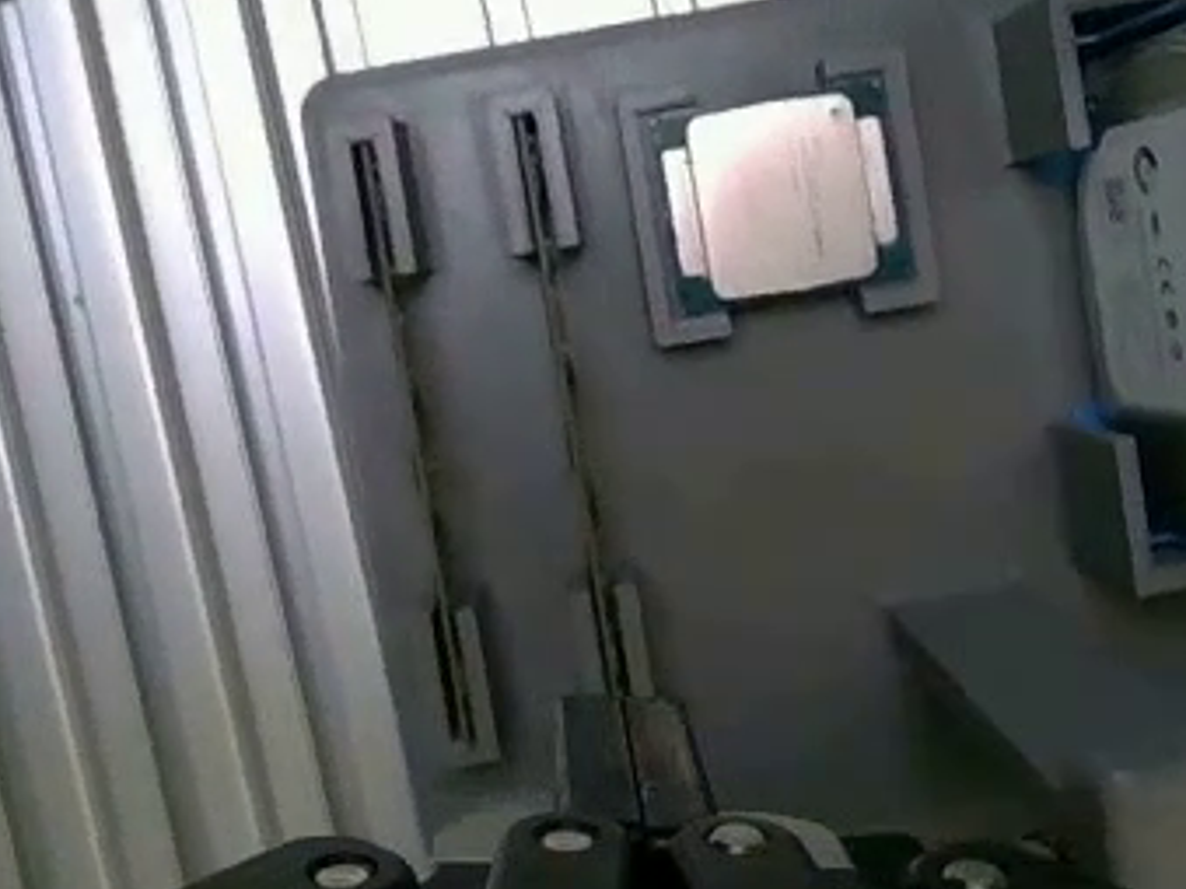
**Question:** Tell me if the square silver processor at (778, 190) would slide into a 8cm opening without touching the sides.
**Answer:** yes

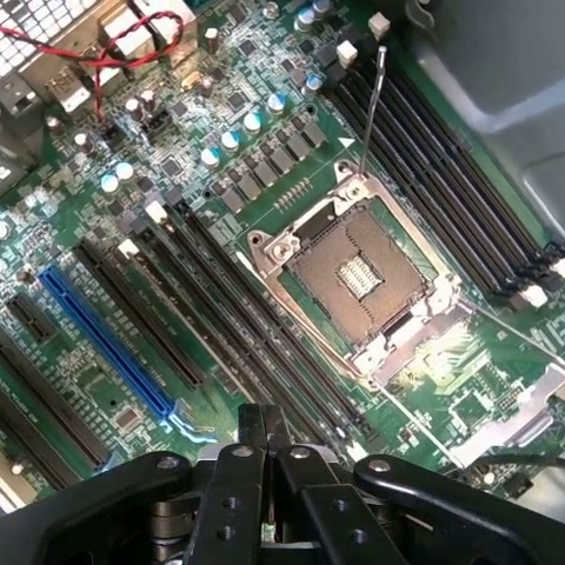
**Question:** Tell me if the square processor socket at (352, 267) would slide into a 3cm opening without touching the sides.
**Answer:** no

